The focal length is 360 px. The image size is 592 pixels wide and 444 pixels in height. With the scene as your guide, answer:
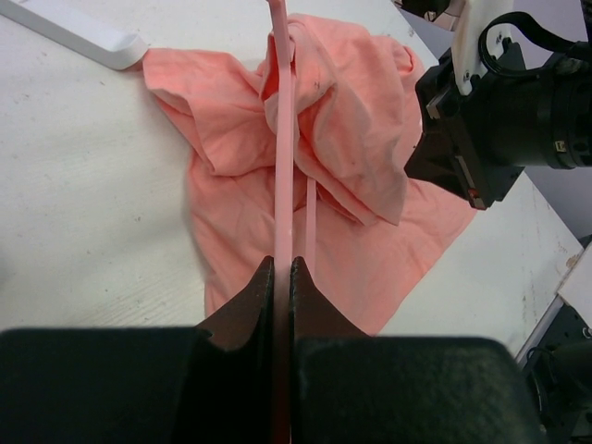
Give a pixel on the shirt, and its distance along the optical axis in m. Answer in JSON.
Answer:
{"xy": [361, 120], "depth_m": 0.286}

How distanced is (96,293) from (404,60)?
33.1cm

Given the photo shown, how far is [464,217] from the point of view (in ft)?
1.505

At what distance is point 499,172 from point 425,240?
0.608 feet

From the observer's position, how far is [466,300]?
401mm

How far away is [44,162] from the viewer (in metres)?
0.273

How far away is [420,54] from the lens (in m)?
0.596

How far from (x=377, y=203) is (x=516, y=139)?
143mm

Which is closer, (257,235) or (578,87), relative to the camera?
(578,87)

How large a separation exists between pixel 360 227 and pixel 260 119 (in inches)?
5.52

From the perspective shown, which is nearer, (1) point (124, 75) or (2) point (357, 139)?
(2) point (357, 139)

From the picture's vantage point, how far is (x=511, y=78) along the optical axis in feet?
0.659

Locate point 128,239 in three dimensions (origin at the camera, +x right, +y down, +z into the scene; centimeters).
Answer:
(-13.3, 1.1, 27.5)

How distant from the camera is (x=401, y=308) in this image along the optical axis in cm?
35.7

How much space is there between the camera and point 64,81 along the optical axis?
0.307 metres

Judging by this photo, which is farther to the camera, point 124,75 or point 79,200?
point 124,75

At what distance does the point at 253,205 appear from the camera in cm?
29.3

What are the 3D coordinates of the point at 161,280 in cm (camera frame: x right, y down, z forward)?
(-10.7, 4.2, 27.3)

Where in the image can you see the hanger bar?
[283, 166]
